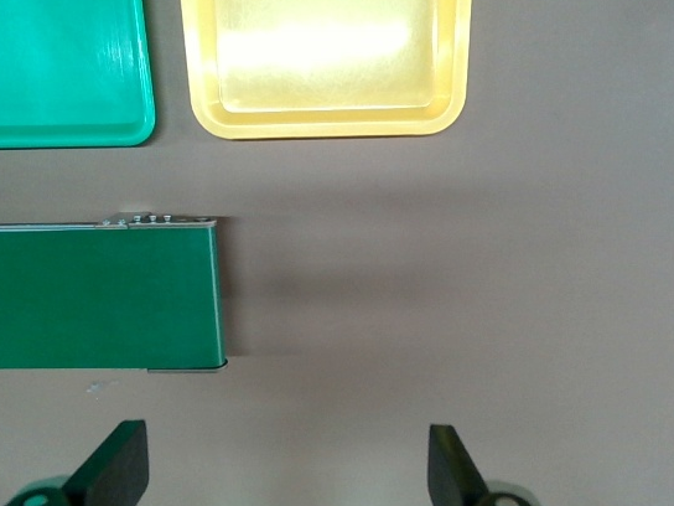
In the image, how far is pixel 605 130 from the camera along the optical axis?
19.81 inches

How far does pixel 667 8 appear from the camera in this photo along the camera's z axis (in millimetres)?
472

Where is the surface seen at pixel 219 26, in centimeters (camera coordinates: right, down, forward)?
(-11.5, -22.1, 46.6)

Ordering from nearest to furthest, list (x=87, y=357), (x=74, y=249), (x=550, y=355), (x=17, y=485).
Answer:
(x=74, y=249) < (x=87, y=357) < (x=550, y=355) < (x=17, y=485)

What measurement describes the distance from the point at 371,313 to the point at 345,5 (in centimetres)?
32.3

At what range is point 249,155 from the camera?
0.50m

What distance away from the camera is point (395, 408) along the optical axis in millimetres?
594

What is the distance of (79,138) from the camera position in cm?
47.3

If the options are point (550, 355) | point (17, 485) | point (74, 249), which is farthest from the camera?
point (17, 485)

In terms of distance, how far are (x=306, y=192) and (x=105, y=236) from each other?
0.20 metres

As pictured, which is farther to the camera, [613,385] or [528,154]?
[613,385]

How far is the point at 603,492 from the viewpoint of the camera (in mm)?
638

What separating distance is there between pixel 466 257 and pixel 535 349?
0.485ft

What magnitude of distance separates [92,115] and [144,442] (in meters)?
0.44

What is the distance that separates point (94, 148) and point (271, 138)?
18.7 centimetres

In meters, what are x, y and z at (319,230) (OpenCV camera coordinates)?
(-0.020, -0.025, 0.527)

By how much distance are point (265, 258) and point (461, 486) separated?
1.436 feet

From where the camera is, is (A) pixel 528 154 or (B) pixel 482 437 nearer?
(A) pixel 528 154

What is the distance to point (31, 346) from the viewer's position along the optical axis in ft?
1.58

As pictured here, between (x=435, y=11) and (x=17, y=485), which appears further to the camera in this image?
(x=17, y=485)

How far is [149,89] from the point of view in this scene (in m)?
0.46

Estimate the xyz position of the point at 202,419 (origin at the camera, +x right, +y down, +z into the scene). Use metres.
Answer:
(-0.169, 0.210, 0.593)

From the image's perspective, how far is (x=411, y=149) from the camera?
1.655 ft
